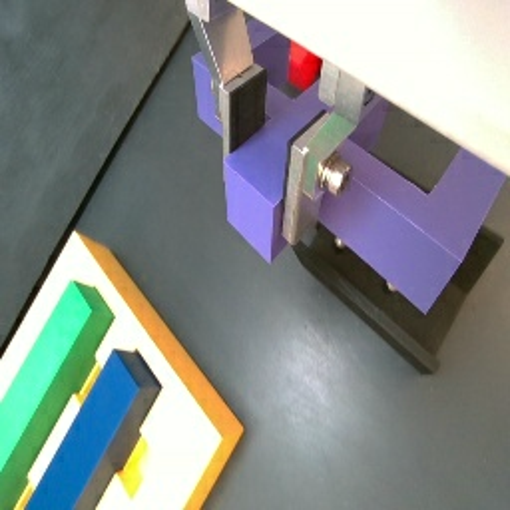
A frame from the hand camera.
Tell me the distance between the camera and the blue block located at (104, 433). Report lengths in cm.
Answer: 23.7 cm.
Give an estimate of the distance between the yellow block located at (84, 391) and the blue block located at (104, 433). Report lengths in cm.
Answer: 7.7 cm.
